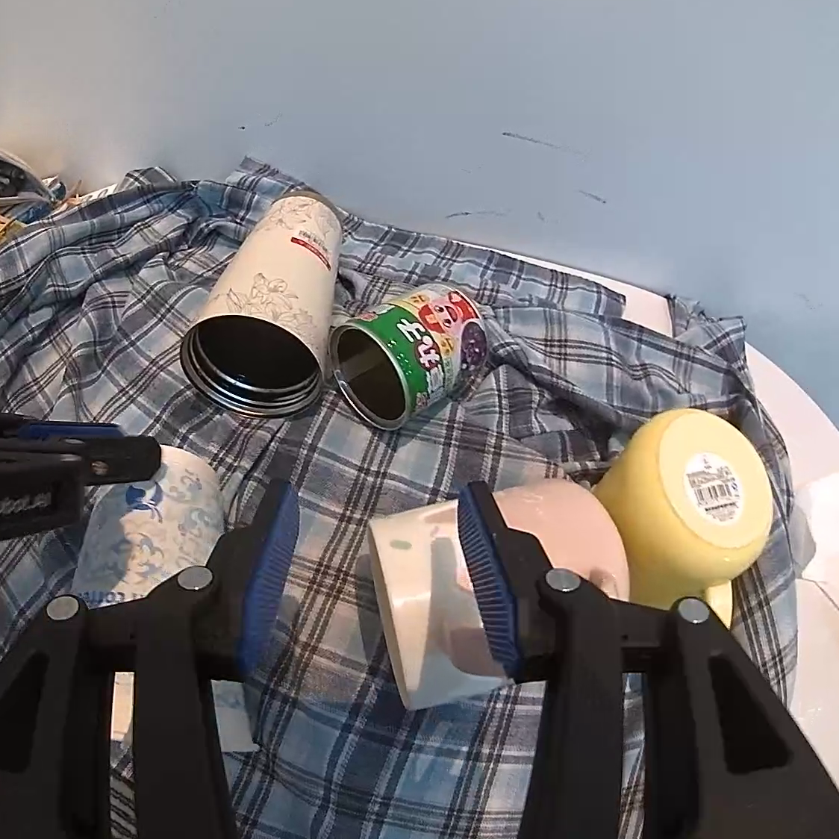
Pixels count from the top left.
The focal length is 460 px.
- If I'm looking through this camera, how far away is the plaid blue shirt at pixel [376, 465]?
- 10.3 in
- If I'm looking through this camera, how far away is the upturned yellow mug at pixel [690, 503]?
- 5.7 in
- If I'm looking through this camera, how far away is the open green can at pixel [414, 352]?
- 9.2 in
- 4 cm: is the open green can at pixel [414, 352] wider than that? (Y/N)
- Y
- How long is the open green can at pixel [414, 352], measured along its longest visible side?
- 3.8 in
